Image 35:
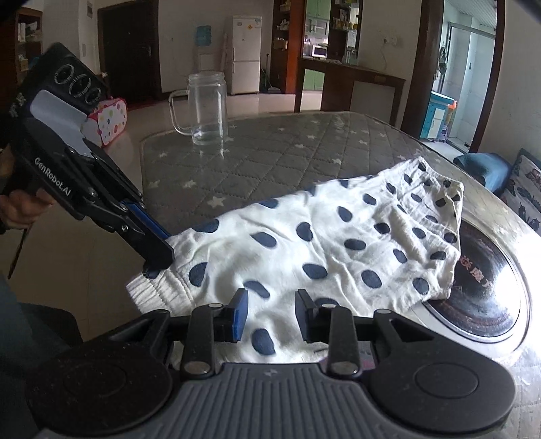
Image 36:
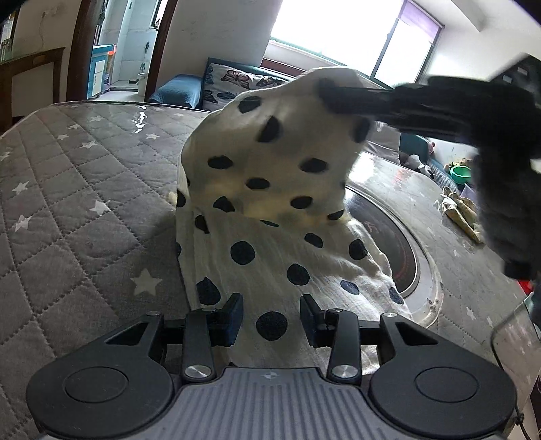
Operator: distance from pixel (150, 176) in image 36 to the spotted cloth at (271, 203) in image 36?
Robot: ~0.14 m.
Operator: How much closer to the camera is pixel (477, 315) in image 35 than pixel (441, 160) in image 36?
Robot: 1.97 m.
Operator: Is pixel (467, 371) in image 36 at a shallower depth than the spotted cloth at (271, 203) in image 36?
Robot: Yes.
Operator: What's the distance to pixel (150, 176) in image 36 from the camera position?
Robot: ~0.24 m.
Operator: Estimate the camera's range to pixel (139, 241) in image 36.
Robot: ~0.18 m.
